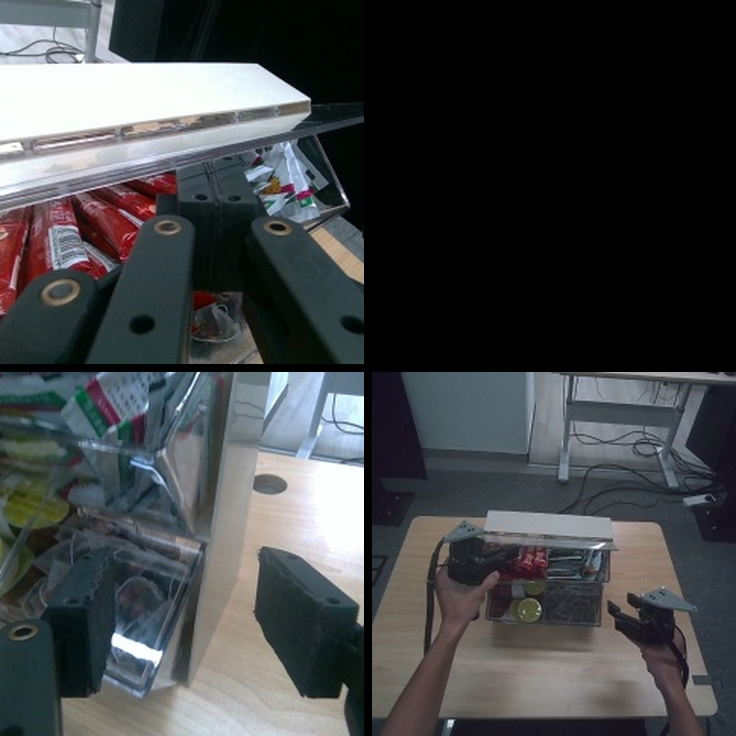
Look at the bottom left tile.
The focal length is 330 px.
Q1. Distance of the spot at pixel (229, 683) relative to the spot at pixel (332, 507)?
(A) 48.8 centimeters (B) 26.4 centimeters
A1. (B)

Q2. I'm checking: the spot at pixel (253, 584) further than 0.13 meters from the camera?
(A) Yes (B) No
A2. (A)

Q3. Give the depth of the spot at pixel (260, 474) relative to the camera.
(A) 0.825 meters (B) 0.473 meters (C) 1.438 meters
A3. (B)

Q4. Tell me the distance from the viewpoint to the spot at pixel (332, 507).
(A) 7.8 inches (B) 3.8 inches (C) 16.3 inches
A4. (C)

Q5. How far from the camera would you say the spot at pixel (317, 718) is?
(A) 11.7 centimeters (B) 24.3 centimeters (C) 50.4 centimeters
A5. (B)

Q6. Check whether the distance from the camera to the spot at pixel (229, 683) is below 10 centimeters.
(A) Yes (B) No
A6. (B)

